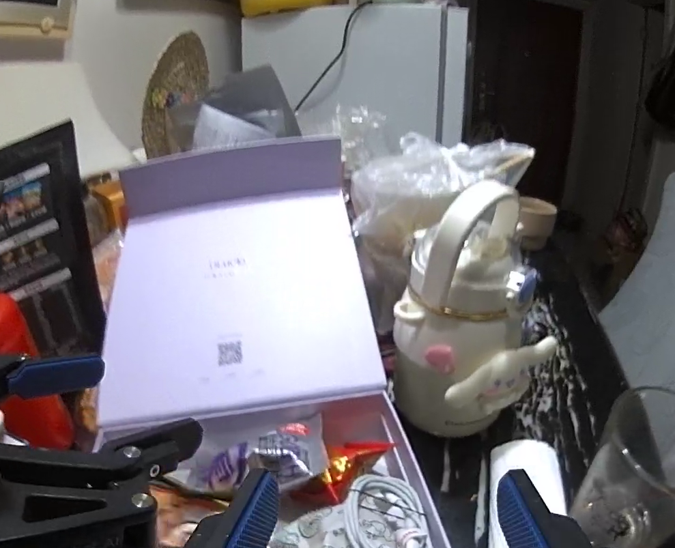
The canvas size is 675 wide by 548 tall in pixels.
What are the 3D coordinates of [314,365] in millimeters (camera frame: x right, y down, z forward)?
(-17, 66, 299)

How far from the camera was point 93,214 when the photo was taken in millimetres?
487

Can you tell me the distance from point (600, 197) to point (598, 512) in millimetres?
3236

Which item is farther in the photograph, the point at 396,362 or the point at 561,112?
the point at 561,112

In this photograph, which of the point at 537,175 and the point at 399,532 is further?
the point at 537,175

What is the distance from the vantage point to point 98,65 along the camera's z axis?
1.886 ft

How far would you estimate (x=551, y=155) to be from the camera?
3229 millimetres

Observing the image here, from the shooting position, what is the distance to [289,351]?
0.306m

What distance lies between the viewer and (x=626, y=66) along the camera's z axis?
2216 millimetres

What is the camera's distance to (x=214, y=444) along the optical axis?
0.282 m

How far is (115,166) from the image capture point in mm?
508

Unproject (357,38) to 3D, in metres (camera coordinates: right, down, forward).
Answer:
(0.026, -0.525, 0.824)

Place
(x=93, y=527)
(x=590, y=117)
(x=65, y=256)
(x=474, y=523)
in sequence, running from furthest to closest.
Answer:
(x=590, y=117) → (x=65, y=256) → (x=474, y=523) → (x=93, y=527)

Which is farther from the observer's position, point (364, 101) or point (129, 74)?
point (364, 101)

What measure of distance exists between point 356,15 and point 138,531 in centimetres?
96.2

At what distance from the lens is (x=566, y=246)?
272.6 cm

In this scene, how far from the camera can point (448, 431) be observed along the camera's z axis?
0.982 feet

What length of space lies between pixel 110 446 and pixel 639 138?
3.046m

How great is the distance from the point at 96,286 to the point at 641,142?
9.667ft

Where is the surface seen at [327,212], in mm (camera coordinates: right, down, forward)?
(-10, -59, 398)

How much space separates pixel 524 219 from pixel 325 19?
2.013 feet

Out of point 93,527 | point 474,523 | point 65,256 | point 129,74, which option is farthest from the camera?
point 129,74

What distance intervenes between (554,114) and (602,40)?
82.7 centimetres
